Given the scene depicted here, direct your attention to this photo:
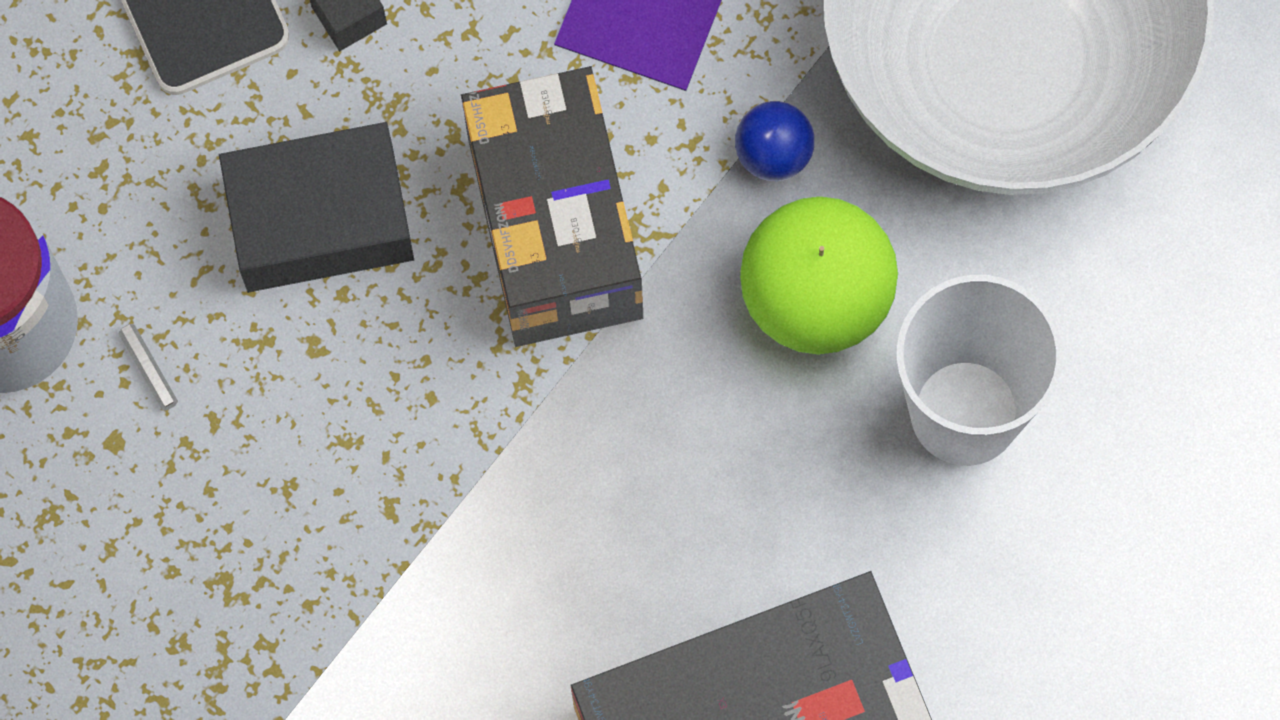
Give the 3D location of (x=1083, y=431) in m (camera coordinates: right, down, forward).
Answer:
(0.222, 0.036, 2.080)

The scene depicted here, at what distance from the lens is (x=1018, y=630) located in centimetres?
205.3

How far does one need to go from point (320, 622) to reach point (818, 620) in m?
0.252

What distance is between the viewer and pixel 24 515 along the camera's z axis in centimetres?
207.4

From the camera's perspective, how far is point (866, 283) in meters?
2.034

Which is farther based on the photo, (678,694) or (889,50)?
(889,50)

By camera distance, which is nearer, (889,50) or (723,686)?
(723,686)

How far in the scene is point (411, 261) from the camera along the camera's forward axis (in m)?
2.106

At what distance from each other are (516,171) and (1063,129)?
0.286 m

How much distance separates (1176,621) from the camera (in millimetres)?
2053

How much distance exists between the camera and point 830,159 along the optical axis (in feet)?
6.955

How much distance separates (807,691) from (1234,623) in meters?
0.226

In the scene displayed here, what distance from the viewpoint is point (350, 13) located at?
2112mm

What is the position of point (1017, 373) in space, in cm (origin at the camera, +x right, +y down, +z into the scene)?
(18.7, 0.7, 205.9)

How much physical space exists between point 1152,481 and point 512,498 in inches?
12.57

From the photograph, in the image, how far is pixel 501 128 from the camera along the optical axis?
6.721 feet
